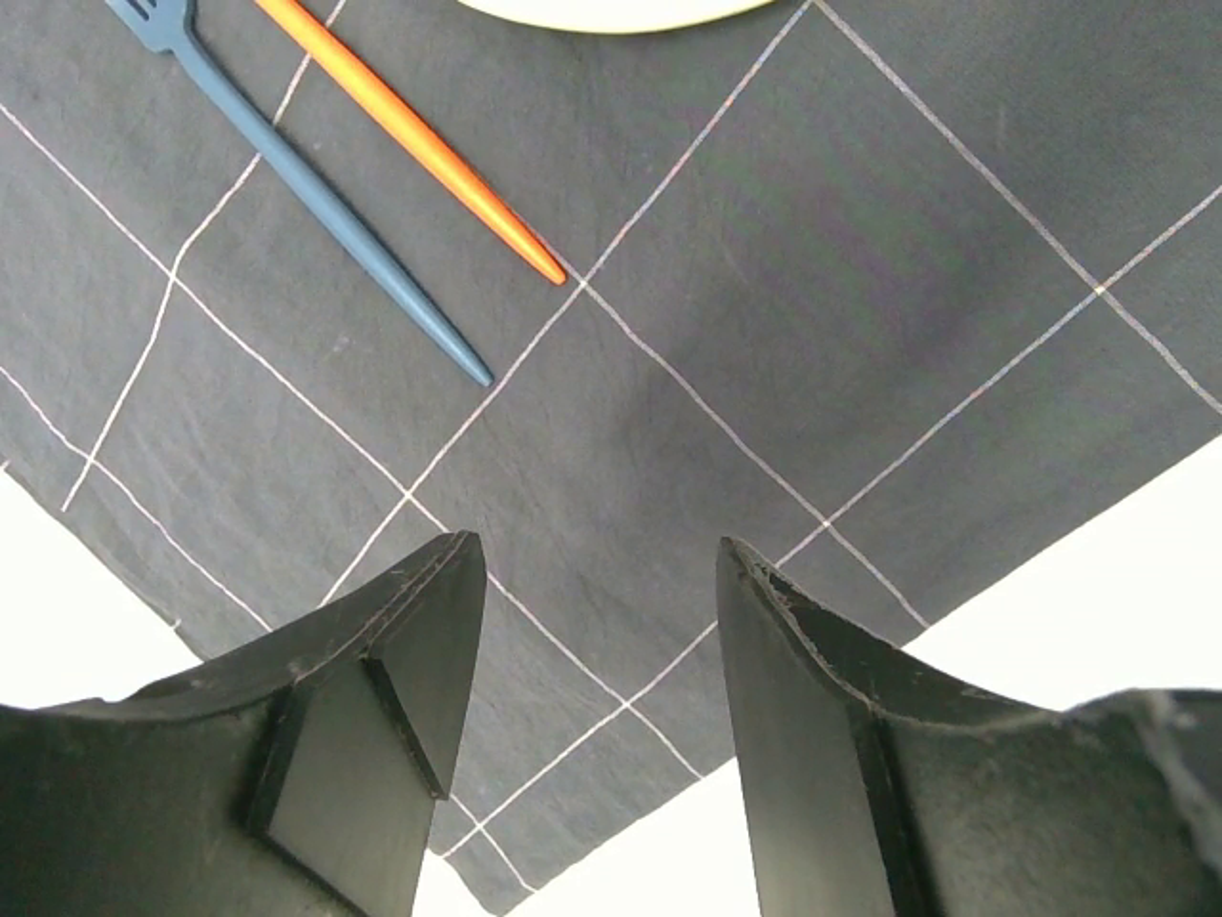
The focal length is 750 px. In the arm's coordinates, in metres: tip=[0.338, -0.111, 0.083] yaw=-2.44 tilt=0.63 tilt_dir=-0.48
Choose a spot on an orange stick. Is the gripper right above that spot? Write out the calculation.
Orange stick: at (371, 94)
Where the gripper would land: (670, 450)
Offset right in the image ≈ -0.084 m
Offset up in the image ≈ 0.094 m
Image right, in the arm's axes = (cos(yaw), sin(yaw)) = (cos(-2.44), sin(-2.44)) = (-0.764, -0.645)
Image up, in the arm's axes = (-sin(yaw), cos(yaw)) = (0.645, -0.764)
Move = offset right · image right + offset up · image up = -0.084 · (-0.764, -0.645) + 0.094 · (0.645, -0.764) = (0.125, -0.018) m
Goal = tip + move = (0.338, -0.111) + (0.125, -0.018) = (0.463, -0.129) m
Length of the move = √(0.125² + (-0.018)²) = 0.126 m
Lined up (within 0.02 m)? 0.126 ≥ 0.02, so no
